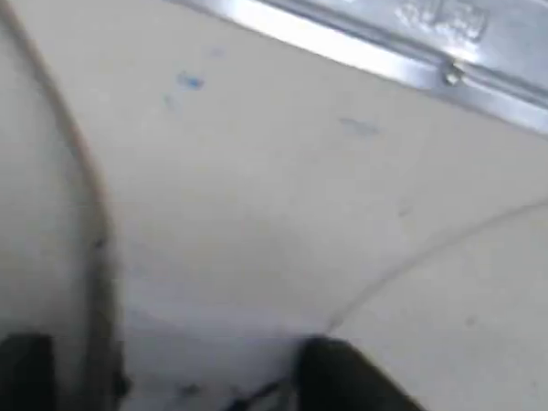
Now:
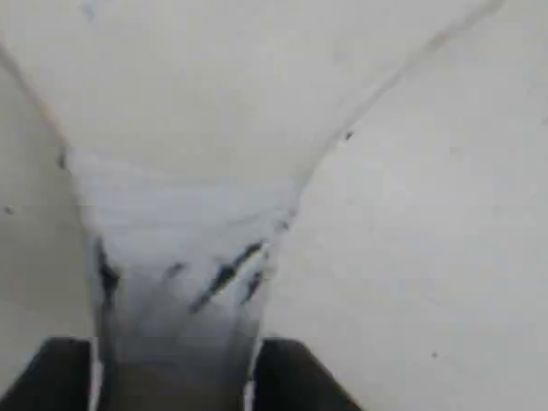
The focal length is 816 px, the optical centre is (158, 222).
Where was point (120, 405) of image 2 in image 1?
moved
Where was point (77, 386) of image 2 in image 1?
on the gripper
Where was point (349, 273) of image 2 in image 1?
out of view
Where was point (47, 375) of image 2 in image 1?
on the gripper
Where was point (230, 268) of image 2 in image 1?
moved
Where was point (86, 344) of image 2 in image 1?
on the gripper
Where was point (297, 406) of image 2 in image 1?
on the gripper
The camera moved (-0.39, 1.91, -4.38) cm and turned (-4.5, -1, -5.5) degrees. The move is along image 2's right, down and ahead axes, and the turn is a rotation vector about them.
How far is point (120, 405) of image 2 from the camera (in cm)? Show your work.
Same point in image 1: it moved, so can't triangulate
Estimated depth ≈ 10.4 cm
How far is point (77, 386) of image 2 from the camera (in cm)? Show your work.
Same point in image 1: it moves with the camera, so can't triangulate
Estimated depth ≈ 9.9 cm
